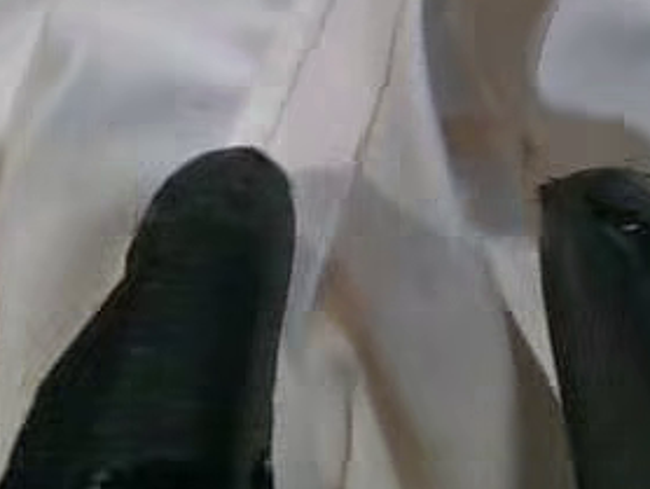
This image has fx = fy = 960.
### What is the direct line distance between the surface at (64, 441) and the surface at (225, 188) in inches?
1.2

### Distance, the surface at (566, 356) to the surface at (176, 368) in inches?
1.6

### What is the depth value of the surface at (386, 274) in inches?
4.8

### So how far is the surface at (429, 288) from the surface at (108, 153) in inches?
2.0

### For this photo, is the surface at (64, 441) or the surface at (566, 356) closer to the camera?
surface at (64, 441)

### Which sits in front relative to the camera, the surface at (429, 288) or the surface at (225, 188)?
surface at (225, 188)

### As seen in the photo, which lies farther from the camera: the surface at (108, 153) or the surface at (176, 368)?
surface at (108, 153)

